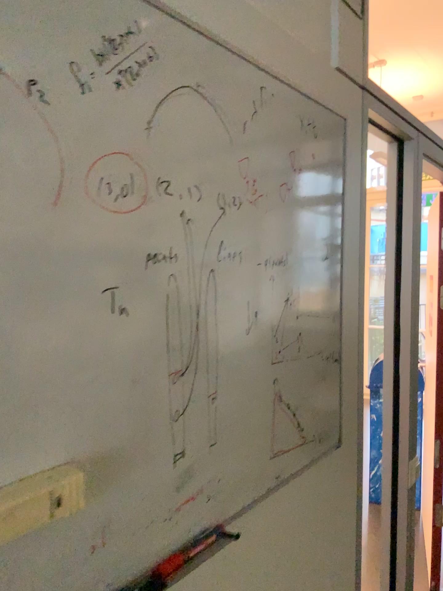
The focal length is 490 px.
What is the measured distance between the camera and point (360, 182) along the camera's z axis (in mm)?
1179

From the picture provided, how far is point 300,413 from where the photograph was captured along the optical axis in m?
0.99

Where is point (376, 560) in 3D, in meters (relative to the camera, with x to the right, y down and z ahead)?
(0.53, 0.93, 1.68)

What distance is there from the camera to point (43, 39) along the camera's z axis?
19.9 inches

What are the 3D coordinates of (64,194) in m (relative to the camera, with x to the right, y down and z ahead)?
(-0.17, -0.10, 0.53)

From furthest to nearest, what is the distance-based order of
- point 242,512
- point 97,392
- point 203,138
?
point 242,512, point 203,138, point 97,392

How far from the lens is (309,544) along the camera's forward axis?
42.2 inches

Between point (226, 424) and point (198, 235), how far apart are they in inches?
12.0

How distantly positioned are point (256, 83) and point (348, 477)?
0.94 metres

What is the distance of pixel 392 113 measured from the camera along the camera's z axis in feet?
4.80

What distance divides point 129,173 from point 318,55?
2.18ft

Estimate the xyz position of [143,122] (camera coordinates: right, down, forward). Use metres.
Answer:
(-0.10, -0.21, 0.62)

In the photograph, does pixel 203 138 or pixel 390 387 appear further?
pixel 390 387

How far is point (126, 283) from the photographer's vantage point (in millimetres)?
607

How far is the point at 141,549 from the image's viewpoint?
25.2 inches

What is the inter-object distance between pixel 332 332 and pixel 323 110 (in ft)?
1.56

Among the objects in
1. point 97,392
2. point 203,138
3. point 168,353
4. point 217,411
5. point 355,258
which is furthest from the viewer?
point 355,258

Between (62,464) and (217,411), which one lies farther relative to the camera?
(217,411)

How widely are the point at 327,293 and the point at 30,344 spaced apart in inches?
27.8

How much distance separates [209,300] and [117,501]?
30cm

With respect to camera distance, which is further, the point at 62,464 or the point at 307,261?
the point at 307,261

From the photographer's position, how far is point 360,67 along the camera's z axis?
1320 millimetres

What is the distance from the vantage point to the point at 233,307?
2.60 feet
